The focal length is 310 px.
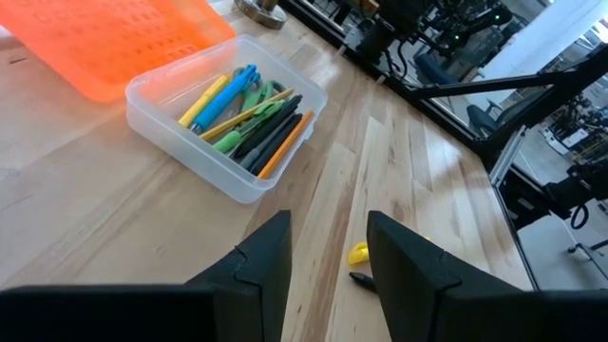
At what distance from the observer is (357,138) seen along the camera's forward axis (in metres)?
0.451

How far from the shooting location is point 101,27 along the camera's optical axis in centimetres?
28.9

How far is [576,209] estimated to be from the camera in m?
0.767

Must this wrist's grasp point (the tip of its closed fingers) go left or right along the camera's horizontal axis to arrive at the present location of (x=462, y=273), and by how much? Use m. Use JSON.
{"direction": "right", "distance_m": 0.022}

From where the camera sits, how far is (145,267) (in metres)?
0.184

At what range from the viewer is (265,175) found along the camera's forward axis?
272mm

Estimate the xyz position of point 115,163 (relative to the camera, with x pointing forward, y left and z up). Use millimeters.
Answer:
(218, 136, 7)

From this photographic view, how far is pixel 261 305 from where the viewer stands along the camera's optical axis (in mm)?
61

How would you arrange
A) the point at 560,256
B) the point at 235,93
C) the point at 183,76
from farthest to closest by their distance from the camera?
the point at 560,256, the point at 235,93, the point at 183,76

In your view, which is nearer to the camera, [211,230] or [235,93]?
[211,230]

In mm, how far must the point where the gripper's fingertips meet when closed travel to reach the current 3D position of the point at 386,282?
28

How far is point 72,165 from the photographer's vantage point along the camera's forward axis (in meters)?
0.200

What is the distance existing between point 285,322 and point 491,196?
21.74 inches

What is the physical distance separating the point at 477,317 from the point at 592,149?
18.817 ft

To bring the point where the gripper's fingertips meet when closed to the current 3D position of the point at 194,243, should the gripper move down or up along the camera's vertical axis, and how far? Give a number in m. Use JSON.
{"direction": "down", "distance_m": 0.029}

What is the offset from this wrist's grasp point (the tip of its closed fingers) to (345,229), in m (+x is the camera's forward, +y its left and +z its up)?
(0.196, -0.029, -0.036)

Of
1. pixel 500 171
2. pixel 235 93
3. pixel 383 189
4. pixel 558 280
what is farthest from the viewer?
pixel 558 280

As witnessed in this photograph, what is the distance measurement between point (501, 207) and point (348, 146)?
0.381m

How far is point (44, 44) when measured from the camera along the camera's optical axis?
22.9cm

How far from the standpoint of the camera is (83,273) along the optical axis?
165 millimetres

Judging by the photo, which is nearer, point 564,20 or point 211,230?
point 211,230

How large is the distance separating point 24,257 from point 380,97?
0.592m

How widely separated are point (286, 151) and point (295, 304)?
0.144 m

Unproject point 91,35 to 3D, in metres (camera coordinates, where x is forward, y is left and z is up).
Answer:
(0.275, 0.194, 0.125)

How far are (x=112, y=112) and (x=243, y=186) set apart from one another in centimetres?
12.3

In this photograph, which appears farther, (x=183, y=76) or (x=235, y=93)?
(x=235, y=93)

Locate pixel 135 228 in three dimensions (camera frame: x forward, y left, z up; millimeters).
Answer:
(196, 109, -35)
